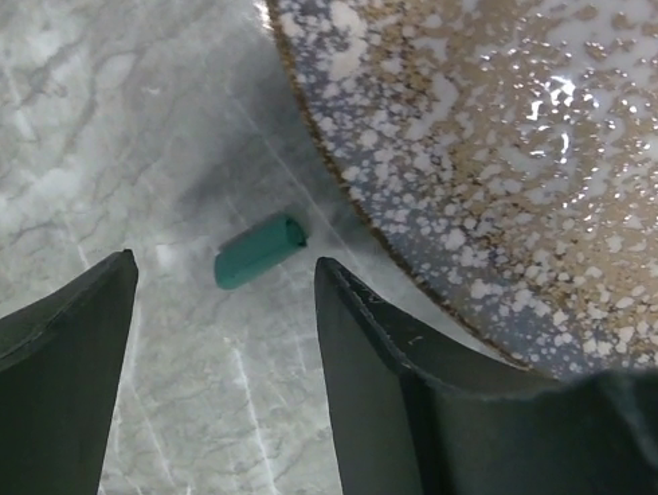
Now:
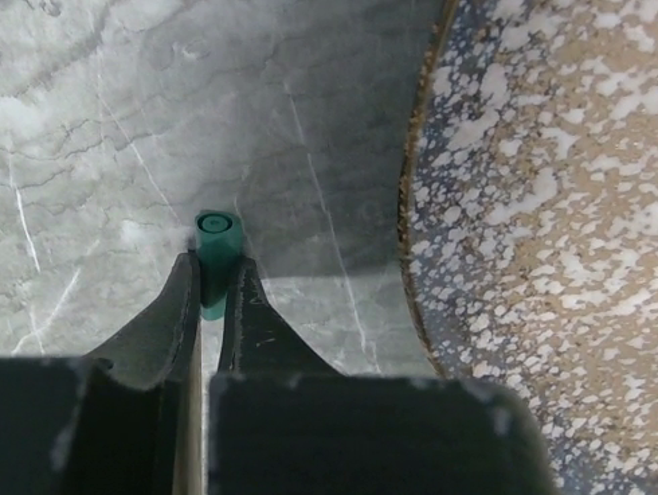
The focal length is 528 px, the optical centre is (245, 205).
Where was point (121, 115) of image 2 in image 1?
[126, 155]
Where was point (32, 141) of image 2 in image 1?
[77, 199]
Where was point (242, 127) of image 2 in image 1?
[209, 134]
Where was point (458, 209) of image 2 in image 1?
[373, 131]
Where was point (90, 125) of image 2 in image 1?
[109, 171]
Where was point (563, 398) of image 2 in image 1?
[593, 308]
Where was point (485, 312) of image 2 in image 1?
[455, 228]
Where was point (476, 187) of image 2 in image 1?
[379, 108]
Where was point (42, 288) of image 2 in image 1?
hidden
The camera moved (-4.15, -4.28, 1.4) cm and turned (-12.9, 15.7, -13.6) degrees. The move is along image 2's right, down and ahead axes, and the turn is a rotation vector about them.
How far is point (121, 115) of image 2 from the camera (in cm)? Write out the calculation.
Same point in image 1: (126, 155)
Lens distortion: small
Without the rotation = (126, 155) rotated by (12.9, -15.7, 13.6) degrees = (-18, -33)
Parallax in y = -33 - 115 = -148 px
Pixels from centre = -33 - 205 = -238 px
Depth = (focal length · move down - pixels from centre · move ahead) / parallax = (528 · (-4.28) - (-238) · 1.4) / (-148) = (-2259.84 - (-333.2)) / (-148) = -1926.64 / (-148) = 13.0 cm
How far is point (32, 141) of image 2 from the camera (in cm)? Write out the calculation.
Same point in image 1: (77, 199)
Lens distortion: small
Without the rotation = (77, 199) rotated by (12.9, -15.7, 13.6) degrees = (-90, 2)
Parallax in y = 2 - 141 = -139 px
Pixels from centre = 2 - 205 = -203 px
Depth = (focal length · move down - pixels from centre · move ahead) / parallax = (528 · (-4.28) - (-203) · 1.4) / (-139) = (-2259.84 - (-284.2)) / (-139) = -1975.64 / (-139) = 14.2 cm
